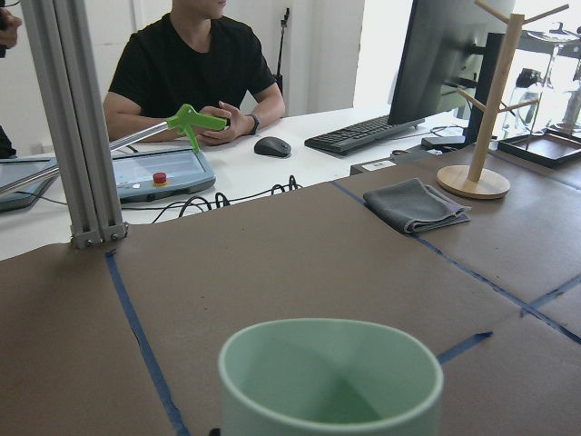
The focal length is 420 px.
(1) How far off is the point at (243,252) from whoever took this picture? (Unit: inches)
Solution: 22.6 in
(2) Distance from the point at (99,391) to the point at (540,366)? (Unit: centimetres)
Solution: 41.6 cm
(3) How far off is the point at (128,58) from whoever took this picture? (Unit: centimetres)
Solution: 123.3 cm
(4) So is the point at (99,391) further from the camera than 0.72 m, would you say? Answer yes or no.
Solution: no
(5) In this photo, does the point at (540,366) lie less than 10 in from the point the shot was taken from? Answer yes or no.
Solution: no
